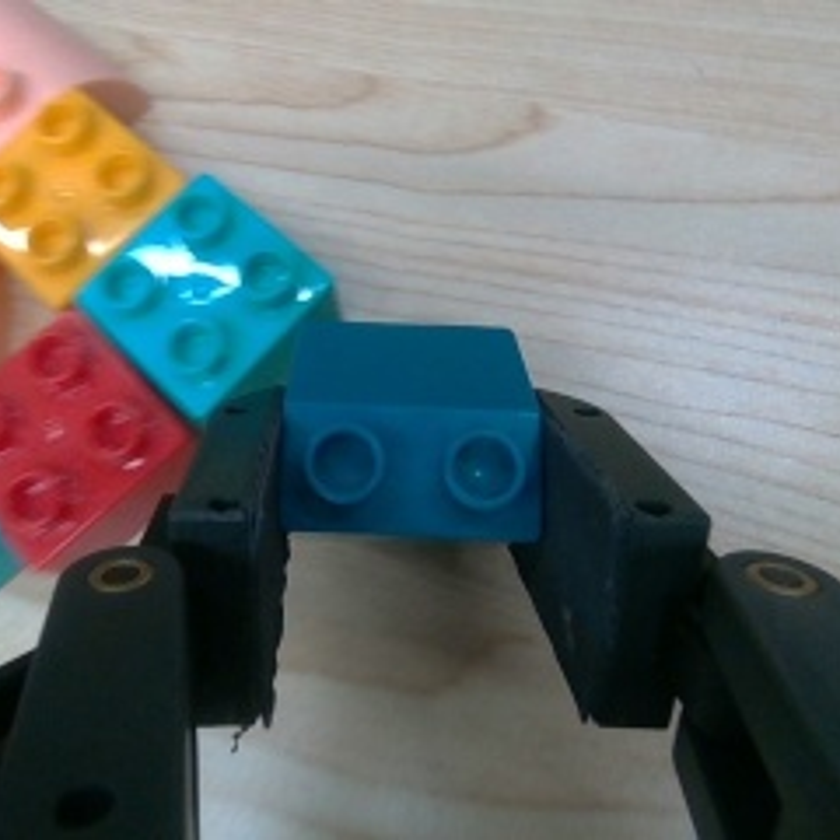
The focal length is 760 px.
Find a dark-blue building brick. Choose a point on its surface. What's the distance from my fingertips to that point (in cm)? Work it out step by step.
Where the fingertips would meet: pixel (387, 463), depth: about 11.2 cm
Dark-blue building brick: pixel (414, 428), depth: about 9.2 cm
Forward = object depth - fingertip depth = 9.2 - 11.2 = -2.0 cm
Right of the fingertips: about 0.2 cm
Down from the fingertips: about -0.5 cm
Distance = sqrt(forward^2 + right^2 + down^2) = sqrt((-2.0)^2 + 0.2^2 + (-0.5)^2) = 2.1 cm
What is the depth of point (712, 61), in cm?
14.6
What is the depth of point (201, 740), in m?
0.124
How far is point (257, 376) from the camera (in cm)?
12.4
